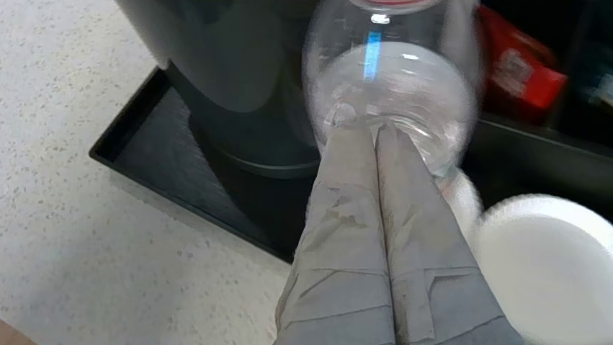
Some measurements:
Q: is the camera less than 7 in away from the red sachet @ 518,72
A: No
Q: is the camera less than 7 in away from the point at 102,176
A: No
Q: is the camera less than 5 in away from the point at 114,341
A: No
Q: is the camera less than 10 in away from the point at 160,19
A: Yes
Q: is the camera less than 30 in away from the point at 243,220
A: Yes
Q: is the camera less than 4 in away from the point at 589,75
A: No
